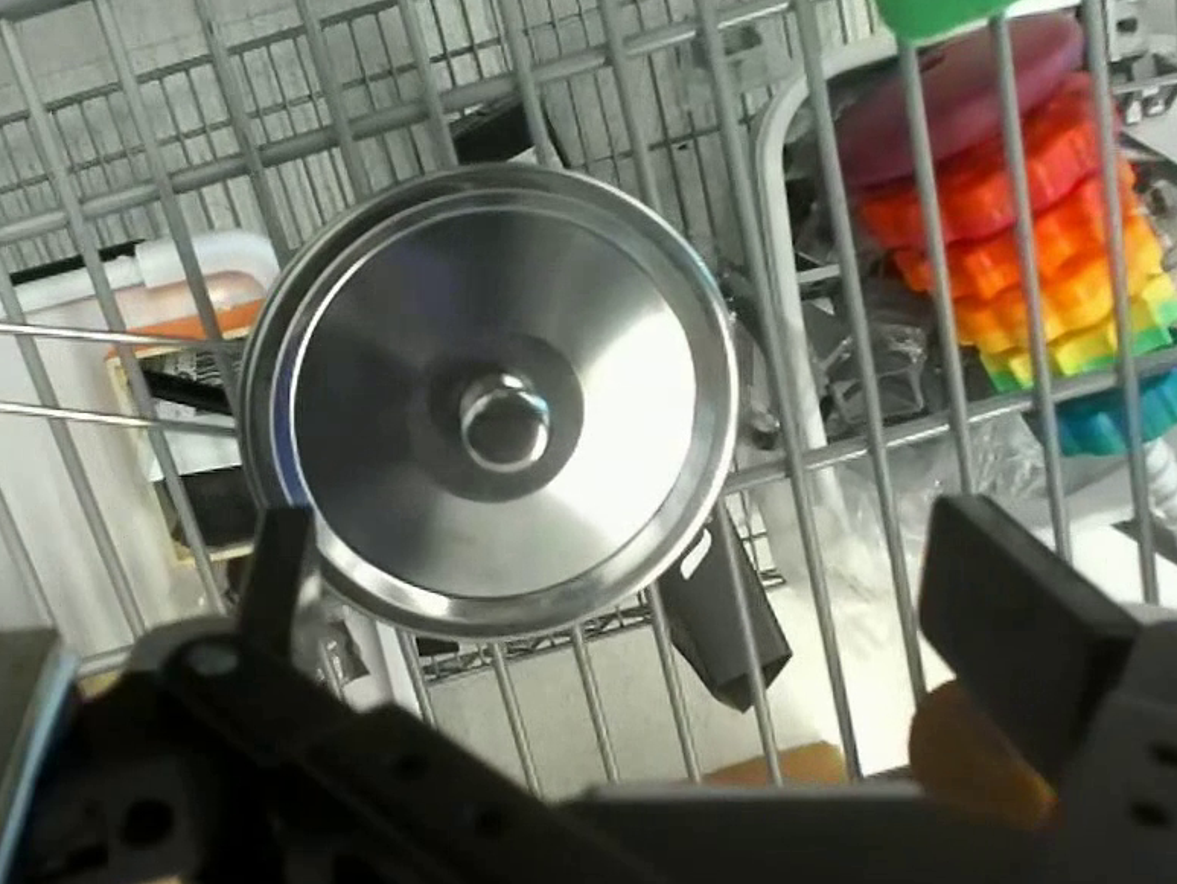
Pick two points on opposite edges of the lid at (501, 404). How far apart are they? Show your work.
Real size ≈ 9.7 cm
Edge pixels: (349, 215), (645, 583)
Size in the image = √((645 − 349)² + (583 − 215)²) = 472 px
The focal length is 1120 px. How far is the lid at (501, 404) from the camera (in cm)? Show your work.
Depth = focal length × real size ÷ size in the image = 1120 × 9.7 ÷ 472 = 23.0 cm
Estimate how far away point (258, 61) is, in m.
0.84
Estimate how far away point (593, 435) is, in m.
0.23
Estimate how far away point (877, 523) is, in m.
0.73
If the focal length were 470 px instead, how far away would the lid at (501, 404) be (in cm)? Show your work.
Depth = focal length × real size ÷ size in the image = 470 × 9.7 ÷ 472 = 9.7 cm
